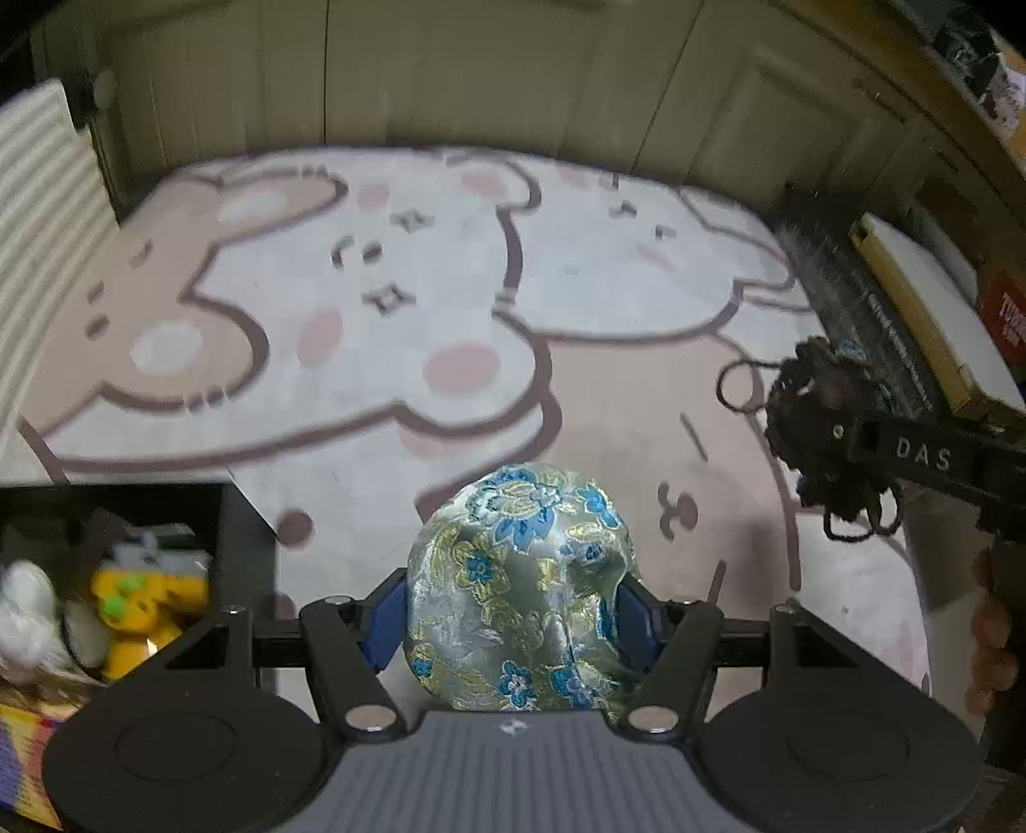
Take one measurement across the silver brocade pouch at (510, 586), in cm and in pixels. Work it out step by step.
Physical size ≈ 6.1 cm
Endpoints: (409, 584), (618, 590)
Size in pixels = √((618 − 409)² + (590 − 584)²) = 209 px
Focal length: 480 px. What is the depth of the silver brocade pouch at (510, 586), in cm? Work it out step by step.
Depth = focal length × physical size ÷ size in pixels = 480 × 6.1 ÷ 209 = 14.0 cm
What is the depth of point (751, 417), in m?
0.325
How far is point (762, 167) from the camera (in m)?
0.448
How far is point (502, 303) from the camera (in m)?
0.322
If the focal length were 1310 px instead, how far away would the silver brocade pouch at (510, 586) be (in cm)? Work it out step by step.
Depth = focal length × physical size ÷ size in pixels = 1310 × 6.1 ÷ 209 = 38.2 cm
